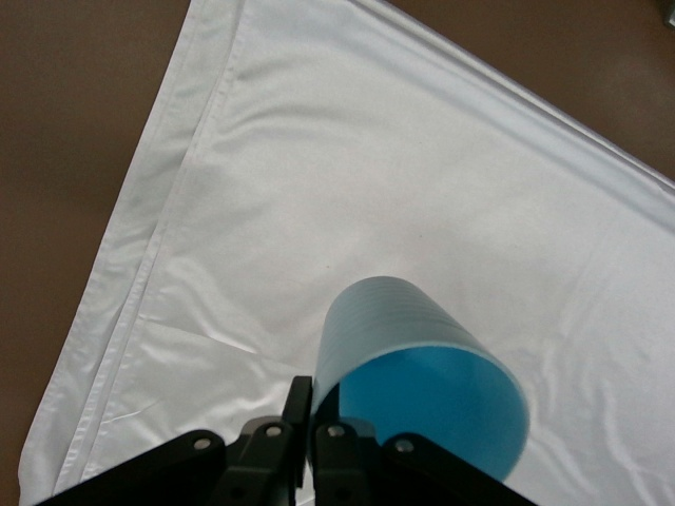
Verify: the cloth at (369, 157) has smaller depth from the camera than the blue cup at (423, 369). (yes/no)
no

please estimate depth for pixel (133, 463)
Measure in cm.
10.2 cm

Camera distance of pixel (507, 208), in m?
0.431 m

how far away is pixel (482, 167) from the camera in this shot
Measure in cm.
41.5 cm

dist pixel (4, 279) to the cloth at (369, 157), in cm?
37.7 cm

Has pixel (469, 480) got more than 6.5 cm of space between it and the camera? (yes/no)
yes

